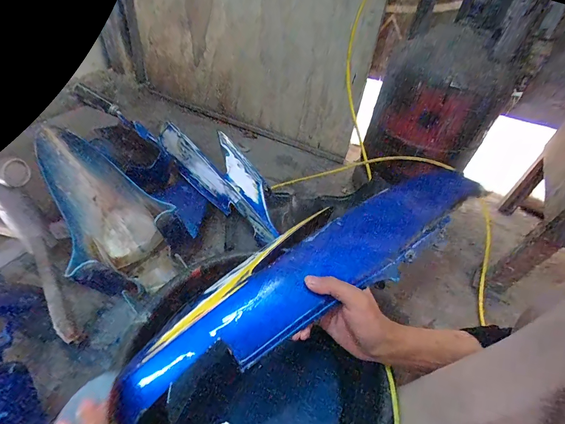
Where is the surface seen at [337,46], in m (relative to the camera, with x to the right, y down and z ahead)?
(0.147, -0.440, 0.805)

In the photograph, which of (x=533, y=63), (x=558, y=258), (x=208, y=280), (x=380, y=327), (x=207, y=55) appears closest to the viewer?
(x=380, y=327)

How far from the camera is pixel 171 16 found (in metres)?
1.185

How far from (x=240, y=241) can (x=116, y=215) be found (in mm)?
288

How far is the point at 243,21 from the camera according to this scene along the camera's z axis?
100.7 cm

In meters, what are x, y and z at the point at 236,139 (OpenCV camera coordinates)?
(-0.187, -0.296, 1.229)

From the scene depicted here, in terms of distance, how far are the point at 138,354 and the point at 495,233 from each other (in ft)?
3.455

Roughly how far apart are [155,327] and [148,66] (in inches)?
53.98

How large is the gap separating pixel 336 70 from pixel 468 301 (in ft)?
2.376

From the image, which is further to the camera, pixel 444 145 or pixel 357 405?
pixel 444 145

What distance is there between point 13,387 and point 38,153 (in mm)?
423

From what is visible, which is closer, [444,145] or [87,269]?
[87,269]

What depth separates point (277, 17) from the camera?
0.906 meters

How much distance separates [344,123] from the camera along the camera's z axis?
102.5 cm

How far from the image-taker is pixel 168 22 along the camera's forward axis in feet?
3.973

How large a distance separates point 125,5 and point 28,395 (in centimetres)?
145.7

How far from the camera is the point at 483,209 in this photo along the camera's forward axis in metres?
0.997

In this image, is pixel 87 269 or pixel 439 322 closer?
pixel 87 269

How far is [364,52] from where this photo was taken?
2.705 ft

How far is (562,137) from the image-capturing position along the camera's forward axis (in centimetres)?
78.7

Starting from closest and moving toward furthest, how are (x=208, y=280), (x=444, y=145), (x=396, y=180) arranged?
(x=208, y=280) → (x=444, y=145) → (x=396, y=180)

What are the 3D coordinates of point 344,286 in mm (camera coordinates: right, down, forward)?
(68, 83, 335)

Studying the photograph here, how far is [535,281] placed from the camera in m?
0.705
